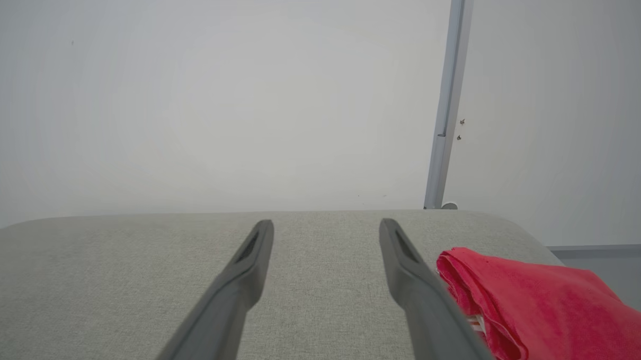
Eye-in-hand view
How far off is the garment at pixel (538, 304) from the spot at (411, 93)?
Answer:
45.4 cm
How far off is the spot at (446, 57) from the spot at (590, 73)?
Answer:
35.5 cm
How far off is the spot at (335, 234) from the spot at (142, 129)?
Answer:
52.4 cm
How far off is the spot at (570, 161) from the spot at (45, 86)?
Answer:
128.4 cm
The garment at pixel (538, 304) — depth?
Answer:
23.7 cm
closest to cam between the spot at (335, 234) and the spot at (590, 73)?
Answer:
the spot at (335, 234)
